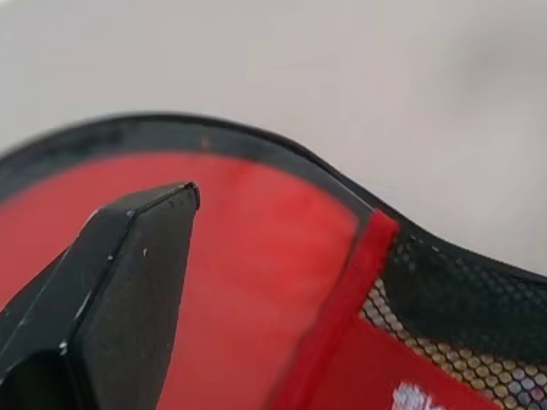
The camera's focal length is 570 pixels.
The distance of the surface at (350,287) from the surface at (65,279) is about 13.2cm.
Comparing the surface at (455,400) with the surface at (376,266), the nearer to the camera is the surface at (455,400).
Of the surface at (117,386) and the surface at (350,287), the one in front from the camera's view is the surface at (117,386).
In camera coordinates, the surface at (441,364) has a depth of 17.4cm.
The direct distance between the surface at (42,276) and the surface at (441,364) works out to 13.6cm.
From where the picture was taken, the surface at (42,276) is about 7.2cm away.
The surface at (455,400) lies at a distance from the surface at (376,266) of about 5.0cm.
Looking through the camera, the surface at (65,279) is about 7.0cm away.
